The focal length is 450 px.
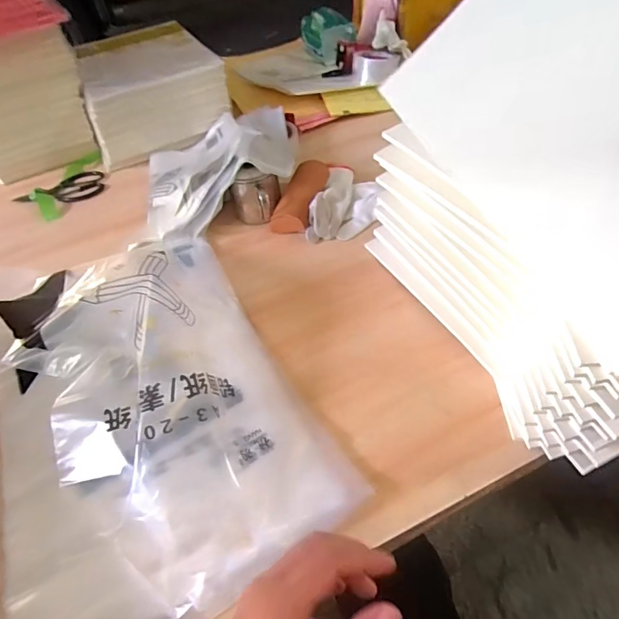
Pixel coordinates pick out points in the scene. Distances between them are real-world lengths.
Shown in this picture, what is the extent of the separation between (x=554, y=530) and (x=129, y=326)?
1.110m

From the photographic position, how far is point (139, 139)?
2.941 feet

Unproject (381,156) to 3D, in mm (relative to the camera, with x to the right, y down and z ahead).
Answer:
(91, -195, 573)

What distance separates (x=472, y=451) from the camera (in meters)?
0.477

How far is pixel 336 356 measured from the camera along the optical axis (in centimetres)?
56.0

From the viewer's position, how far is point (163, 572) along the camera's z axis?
1.351ft

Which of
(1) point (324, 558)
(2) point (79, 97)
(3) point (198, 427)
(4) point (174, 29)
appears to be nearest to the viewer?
(1) point (324, 558)

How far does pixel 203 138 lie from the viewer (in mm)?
907

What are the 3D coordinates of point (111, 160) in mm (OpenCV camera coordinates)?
(-387, -291, 880)

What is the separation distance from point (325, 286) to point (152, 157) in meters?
0.508

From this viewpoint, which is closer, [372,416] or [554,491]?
[372,416]

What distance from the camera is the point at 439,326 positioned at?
58.0 centimetres

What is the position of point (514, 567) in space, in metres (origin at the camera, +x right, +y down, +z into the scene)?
(0.479, 0.604, 1.055)

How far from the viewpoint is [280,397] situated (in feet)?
1.747

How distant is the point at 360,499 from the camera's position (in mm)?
443

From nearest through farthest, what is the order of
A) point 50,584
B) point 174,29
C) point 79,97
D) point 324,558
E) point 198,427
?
point 324,558, point 50,584, point 198,427, point 79,97, point 174,29

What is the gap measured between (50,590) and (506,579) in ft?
3.302

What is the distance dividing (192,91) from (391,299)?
613mm

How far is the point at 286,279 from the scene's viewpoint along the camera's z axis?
67.7cm

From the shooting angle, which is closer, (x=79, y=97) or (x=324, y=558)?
(x=324, y=558)

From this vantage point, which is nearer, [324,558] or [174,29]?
[324,558]

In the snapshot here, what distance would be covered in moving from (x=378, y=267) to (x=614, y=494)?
36.73 inches

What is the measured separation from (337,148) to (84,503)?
0.717 m
